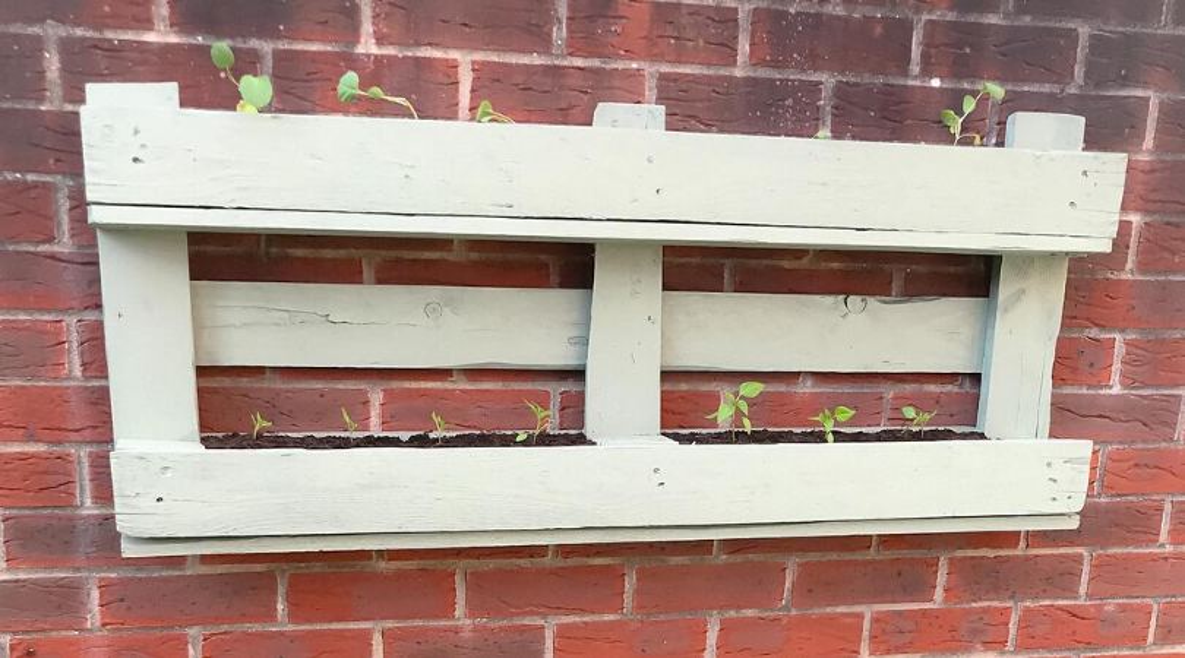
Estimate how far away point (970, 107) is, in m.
0.93
